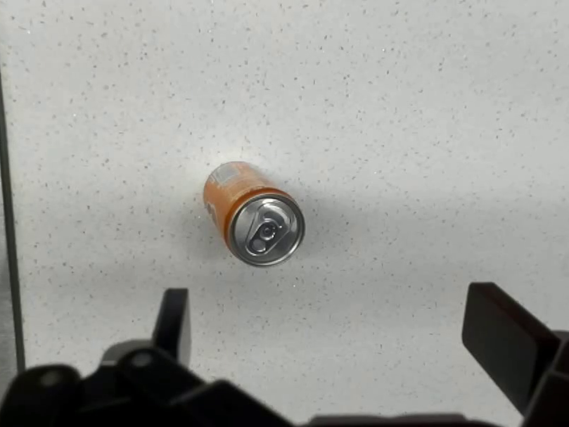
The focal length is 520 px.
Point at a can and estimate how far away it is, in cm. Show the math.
Pixel: (252, 209)
Edges: (224, 240), (277, 188)
Apparent size = √((277 - 224)² + (240 - 188)²) = 74 px
Real size ≈ 5.0 cm
Depth = focal length · real size / apparent size = 520 · 5.0 / 74 = 35.1 cm
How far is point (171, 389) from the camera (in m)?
0.104
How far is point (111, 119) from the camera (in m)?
0.400
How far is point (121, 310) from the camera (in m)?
0.462
